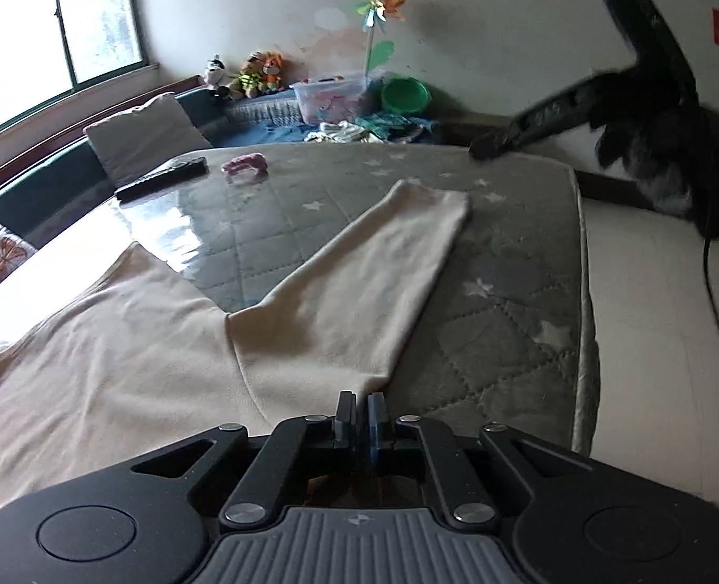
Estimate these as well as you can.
pixel of the star-patterned grey mat ... (506, 305)
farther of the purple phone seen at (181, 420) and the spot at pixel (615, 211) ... no purple phone visible
estimated depth of the spot at pixel (537, 237) ... 28.9 cm
the spot at pixel (607, 339) vs the spot at pixel (115, 211) nearer ... the spot at pixel (115, 211)
